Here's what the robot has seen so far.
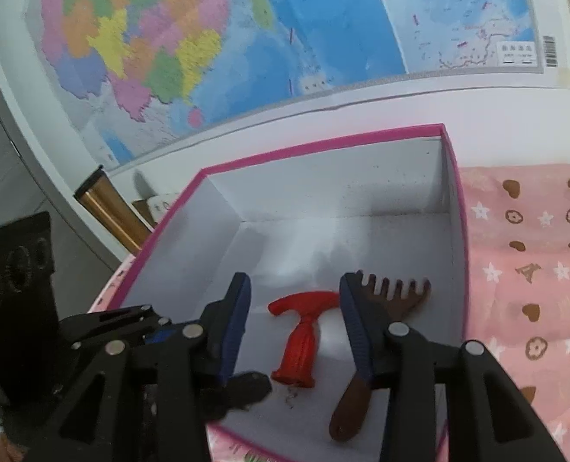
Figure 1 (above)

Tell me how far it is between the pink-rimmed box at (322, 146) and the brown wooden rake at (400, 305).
~157 mm
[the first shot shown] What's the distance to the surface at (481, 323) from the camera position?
Somewhere near 161 mm.
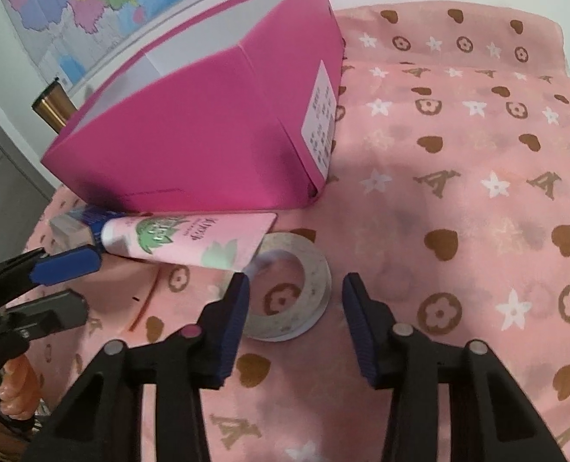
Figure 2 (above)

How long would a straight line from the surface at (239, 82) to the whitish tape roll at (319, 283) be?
roughly 95 mm
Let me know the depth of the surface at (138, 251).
Its depth is about 166 mm.
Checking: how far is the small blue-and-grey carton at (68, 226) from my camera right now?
The depth is 183 mm.
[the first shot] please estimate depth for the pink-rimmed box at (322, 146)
About 239 mm from the camera.
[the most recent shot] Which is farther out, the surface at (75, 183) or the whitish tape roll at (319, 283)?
The surface at (75, 183), it's more distant.
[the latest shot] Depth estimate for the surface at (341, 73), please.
About 228 mm from the camera.
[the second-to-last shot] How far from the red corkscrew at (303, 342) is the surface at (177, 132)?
Around 345 mm.
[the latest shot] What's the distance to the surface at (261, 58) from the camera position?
89 mm from the camera.
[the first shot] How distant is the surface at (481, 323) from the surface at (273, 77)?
About 299 mm apart.
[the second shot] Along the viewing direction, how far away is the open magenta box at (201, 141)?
About 126 mm.
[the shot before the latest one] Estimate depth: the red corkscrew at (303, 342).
The camera is 208 mm from the red corkscrew at (303, 342).
